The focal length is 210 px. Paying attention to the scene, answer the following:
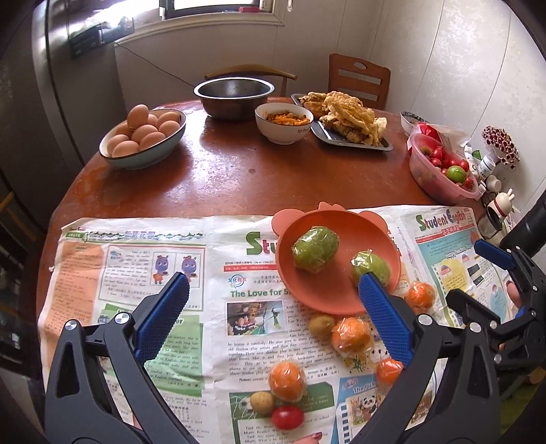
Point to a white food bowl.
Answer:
[283, 123]

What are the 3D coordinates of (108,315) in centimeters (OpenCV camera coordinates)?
(-19.1, 11.2, 17.0)

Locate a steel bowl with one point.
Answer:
(233,96)

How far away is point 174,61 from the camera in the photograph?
0.782 metres

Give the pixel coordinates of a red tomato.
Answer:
(287, 417)

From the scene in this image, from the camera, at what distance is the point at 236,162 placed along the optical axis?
35.3 centimetres

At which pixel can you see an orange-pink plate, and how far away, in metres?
[327, 290], 0.223 metres

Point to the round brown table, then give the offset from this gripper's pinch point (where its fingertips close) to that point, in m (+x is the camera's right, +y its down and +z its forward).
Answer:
(239,177), offset (-0.054, -0.100, 0.198)

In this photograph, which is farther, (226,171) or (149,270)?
(226,171)

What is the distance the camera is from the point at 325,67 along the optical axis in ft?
3.338

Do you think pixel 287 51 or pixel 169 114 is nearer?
pixel 169 114

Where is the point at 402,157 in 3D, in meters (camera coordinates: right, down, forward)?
(0.322, -0.152, 0.440)

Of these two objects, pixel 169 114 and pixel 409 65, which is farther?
pixel 409 65

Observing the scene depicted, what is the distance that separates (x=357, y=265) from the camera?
21.3cm

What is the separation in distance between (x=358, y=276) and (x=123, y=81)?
4.255 feet

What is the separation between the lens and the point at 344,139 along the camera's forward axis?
1.446ft

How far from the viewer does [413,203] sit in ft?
1.110

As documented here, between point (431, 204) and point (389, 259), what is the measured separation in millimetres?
224

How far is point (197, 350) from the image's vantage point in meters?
0.171

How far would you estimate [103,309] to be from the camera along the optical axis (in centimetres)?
17.2

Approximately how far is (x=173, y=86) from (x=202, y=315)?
3.830 ft

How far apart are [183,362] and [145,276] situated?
109 mm
